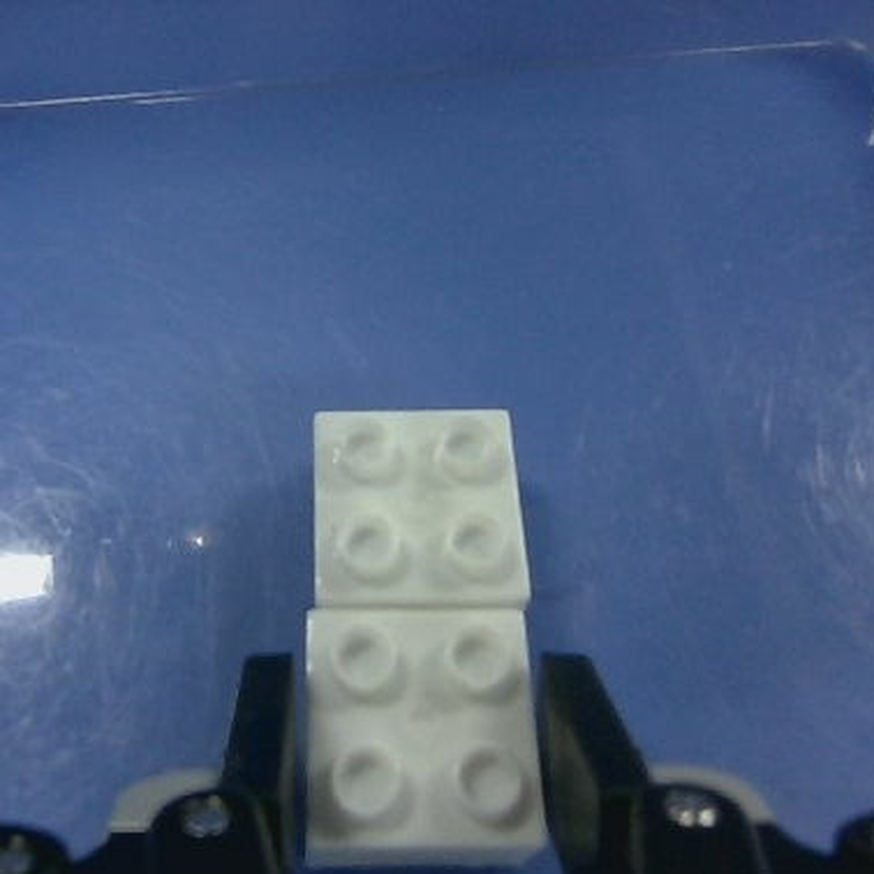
does the gripper need to shift left to line up with the blue tray at (58, 241)
Answer yes or no.
Answer: Yes.
Along the gripper's forward direction, how far do the fingertips have left to the blue tray at (58, 241) (mm)? A rough figure will do. Answer in a sentence.
Answer: Ignoring sideways offset, the blue tray at (58, 241) is ahead of the fingertips along the gripper's axis by 64 mm.
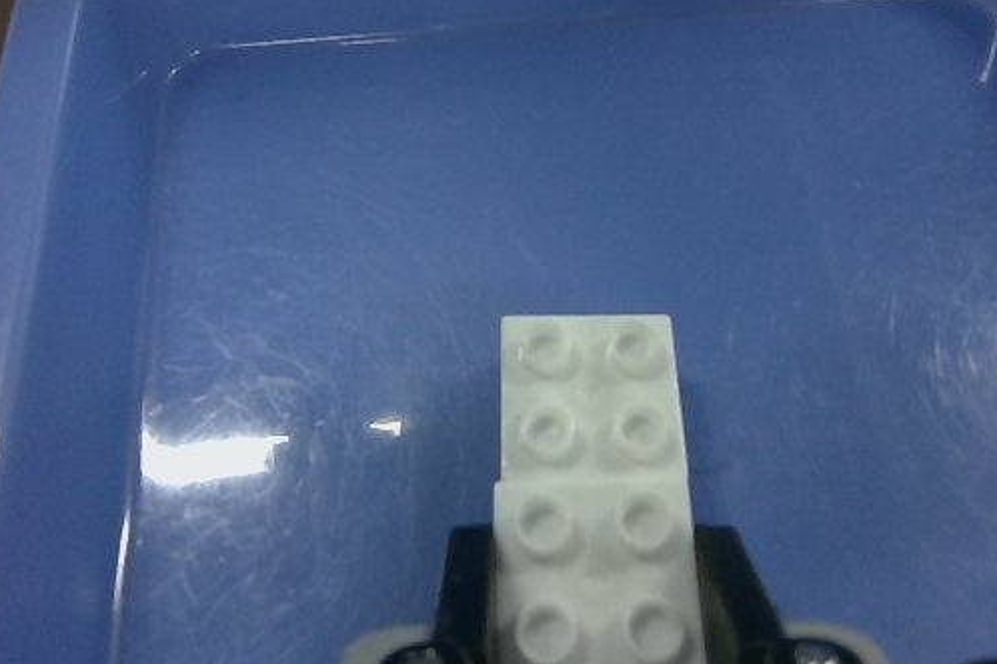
Along the gripper's forward direction, how far do the fingertips have left to the assembled white studded blocks at (587, 411) (mm)? A rough figure will do. Answer in a sentence.
Answer: Ignoring sideways offset, the assembled white studded blocks at (587, 411) are ahead of the fingertips along the gripper's axis by 8 mm.
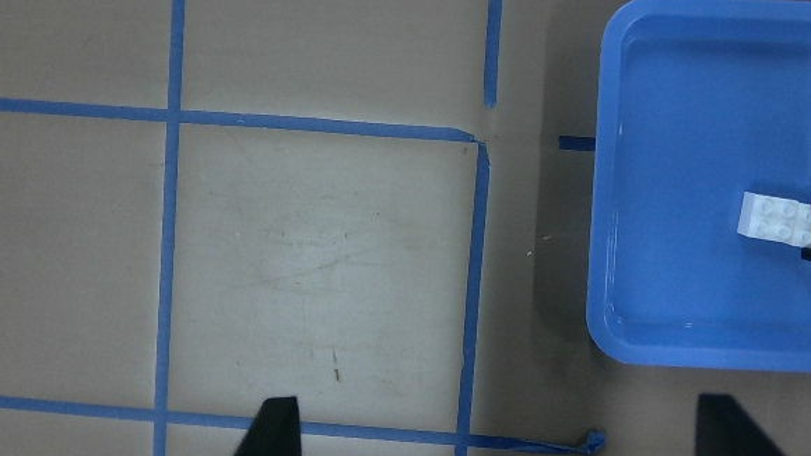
Along the gripper's forward direction, how far do the fingertips have left to the tray at (671, 112) (mm)? A rough figure will do. Answer in a sentence.
Answer: Ignoring sideways offset, the tray at (671, 112) is ahead of the fingertips along the gripper's axis by 335 mm.
